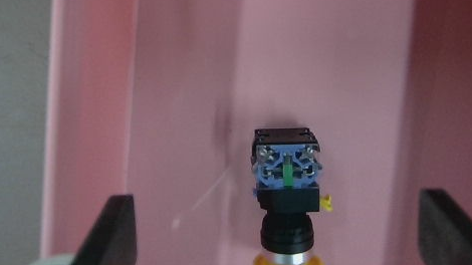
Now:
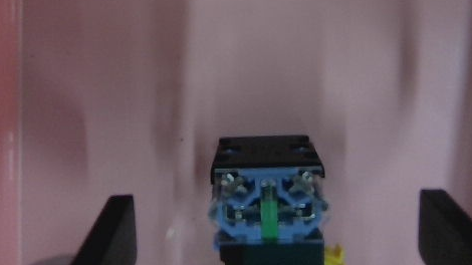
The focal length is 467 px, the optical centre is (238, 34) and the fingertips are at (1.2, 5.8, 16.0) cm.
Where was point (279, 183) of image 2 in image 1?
[294, 153]
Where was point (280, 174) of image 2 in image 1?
[294, 148]
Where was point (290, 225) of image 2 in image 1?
[300, 178]
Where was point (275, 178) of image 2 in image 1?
[291, 150]
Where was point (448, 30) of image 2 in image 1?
[394, 65]
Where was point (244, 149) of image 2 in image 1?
[271, 134]
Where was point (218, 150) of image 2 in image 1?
[255, 136]
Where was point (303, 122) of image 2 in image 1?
[305, 121]
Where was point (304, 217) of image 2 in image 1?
[308, 173]
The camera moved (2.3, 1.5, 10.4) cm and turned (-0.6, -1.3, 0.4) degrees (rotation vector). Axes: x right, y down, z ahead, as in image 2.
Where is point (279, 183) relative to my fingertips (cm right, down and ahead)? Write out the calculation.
Same point in image 1: (294, 153)
Lens distortion: small
Corrected for the turn = (294, 153) rotated by (0.6, 1.3, -0.4) degrees = (305, 148)
Parallax in y = 148 - 183 = -35 px
Pixels from centre = 148 - 34 = 114 px
Depth = (focal length · move down - pixels from centre · move ahead) / parallax = (467 · 1.5 - 114 · 10.4) / (-35) = (700.5 - 1185.6) / (-35) = -485.1 / (-35) = 13.9 cm
Right of the camera = (x - centre x) · depth / focal length = (279 - 238) · 13.9 / 467 = 1.2 cm
Down from the camera = (y - centre y) · depth / focal length = (183 - 34) · 13.9 / 467 = 4.4 cm
Offset = (right, down, depth) - fingertips = (1.2, 4.4, 13.9) - (1.2, 5.8, 16.0) = (0.0, -1.4, -2.1) cm
Between the fingers? maybe
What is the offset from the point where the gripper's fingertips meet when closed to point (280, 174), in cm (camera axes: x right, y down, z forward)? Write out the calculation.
Same point in image 1: (294, 148)
Lens distortion: small
Corrected for the turn = (294, 148) rotated by (0.6, 1.3, -0.4) degrees = (305, 143)
Parallax in y = 143 - 174 = -31 px
Pixels from centre = 143 - 34 = 109 px
Depth = (focal length · move down - pixels from centre · move ahead) / parallax = (467 · 1.5 - 109 · 10.4) / (-31) = (700.5 - 1133.6) / (-31) = -433.1 / (-31) = 14.0 cm
Right of the camera = (x - centre x) · depth / focal length = (280 - 238) · 14.0 / 467 = 1.3 cm
Down from the camera = (y - centre y) · depth / focal length = (174 - 34) · 14.0 / 467 = 4.2 cm
Offset = (right, down, depth) - fingertips = (1.3, 4.2, 14.0) - (1.2, 5.8, 16.0) = (0.1, -1.6, -2.0) cm
Between the fingers? no
